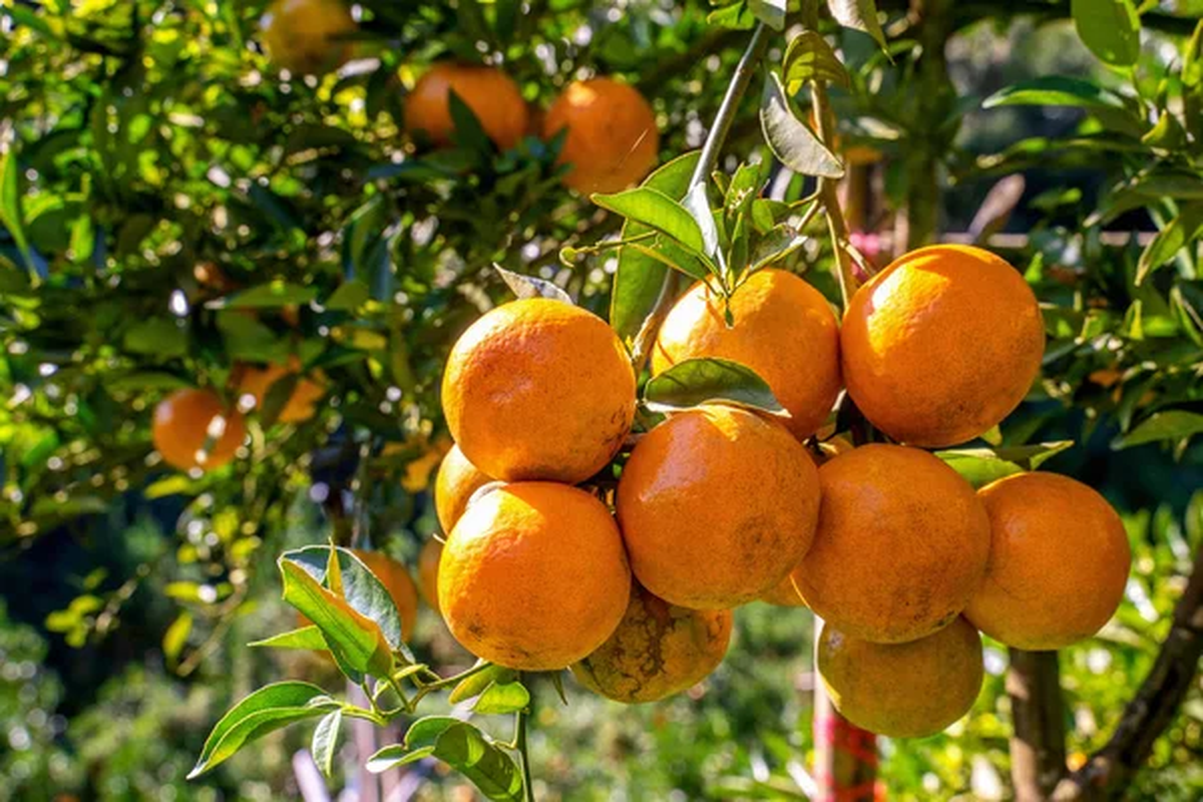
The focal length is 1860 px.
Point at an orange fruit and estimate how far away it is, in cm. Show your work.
Pixel: (941, 345)
Opposite edges: (863, 412), (1021, 277)
Size in the image = √((1021 - 863)² + (412 - 277)²) = 208 px
Real size ≈ 7.2 cm
Distance from the camera = focal length × real size / size in the image = 1860 × 7.2 / 208 = 64.4 cm
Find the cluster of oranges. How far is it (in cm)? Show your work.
Pixel: (768, 494)
Opposite edges: (438, 494), (1117, 518)
Size in the image = √((1117 - 438)² + (518 - 494)²) = 679 px
Real size ≈ 23.4 cm
Distance from the camera = focal length × real size / size in the image = 1860 × 23.4 / 679 = 64.1 cm
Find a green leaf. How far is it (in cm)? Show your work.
Pixel: (640, 263)
Opposite edges: (620, 337), (686, 153)
Size in the image = √((686 - 620)² + (337 - 153)²) = 195 px
Real size ≈ 7.2 cm
Distance from the camera = focal length × real size / size in the image = 1860 × 7.2 / 195 = 68.7 cm
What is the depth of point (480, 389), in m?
0.630
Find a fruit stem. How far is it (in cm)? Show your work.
Pixel: (700, 179)
Opposite edges: (636, 371), (760, 23)
Size in the image = √((760 - 636)² + (371 - 23)²) = 369 px
Real size ≈ 13.2 cm
Distance from the camera = focal length × real size / size in the image = 1860 × 13.2 / 369 = 66.5 cm
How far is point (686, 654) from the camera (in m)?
0.662
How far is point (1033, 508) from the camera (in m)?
0.671
